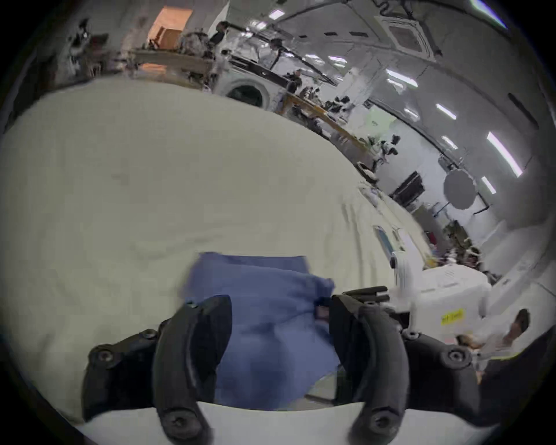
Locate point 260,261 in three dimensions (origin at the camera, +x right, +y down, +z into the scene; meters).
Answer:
(-0.025, 0.054, 0.227)

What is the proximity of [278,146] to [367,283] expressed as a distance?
501 millimetres

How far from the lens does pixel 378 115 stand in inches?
154.06

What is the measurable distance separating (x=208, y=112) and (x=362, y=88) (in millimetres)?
7322

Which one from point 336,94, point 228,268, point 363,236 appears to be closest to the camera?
point 228,268

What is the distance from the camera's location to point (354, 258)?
35.1 cm

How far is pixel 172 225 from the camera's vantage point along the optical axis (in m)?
0.184

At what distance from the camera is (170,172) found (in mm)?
229

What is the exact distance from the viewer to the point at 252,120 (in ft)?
2.041

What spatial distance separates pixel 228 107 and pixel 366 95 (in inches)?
292.01

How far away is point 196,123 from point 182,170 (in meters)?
0.241

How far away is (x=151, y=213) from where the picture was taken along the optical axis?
6.85 inches

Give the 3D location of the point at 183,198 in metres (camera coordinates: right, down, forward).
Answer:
(-0.140, -0.037, 0.218)

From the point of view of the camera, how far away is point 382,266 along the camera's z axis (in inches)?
15.69

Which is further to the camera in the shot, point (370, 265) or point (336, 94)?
point (336, 94)

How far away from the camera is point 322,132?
3.942m

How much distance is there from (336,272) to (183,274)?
256 mm

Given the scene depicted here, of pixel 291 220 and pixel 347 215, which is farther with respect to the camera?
pixel 347 215

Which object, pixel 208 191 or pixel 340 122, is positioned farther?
pixel 340 122

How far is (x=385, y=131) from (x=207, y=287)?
5.541 metres

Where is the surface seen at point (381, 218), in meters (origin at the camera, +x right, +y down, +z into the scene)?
(0.454, -0.021, 0.636)

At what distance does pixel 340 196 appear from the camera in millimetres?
529

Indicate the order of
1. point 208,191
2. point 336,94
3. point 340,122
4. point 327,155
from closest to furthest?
point 208,191
point 327,155
point 340,122
point 336,94
